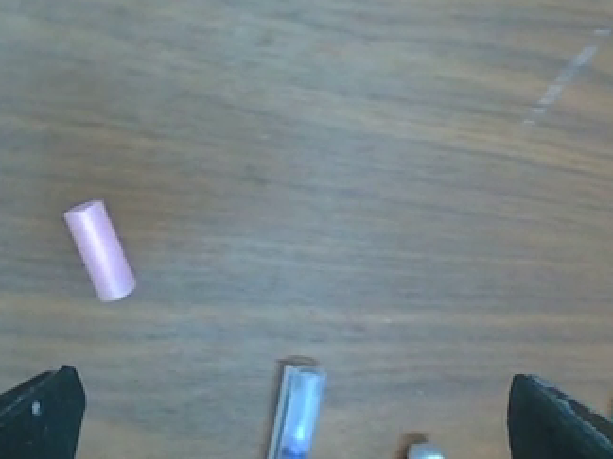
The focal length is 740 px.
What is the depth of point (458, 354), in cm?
28.6
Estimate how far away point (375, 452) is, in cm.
28.5
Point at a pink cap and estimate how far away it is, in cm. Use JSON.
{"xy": [89, 227], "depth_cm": 22.6}
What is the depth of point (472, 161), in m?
0.268
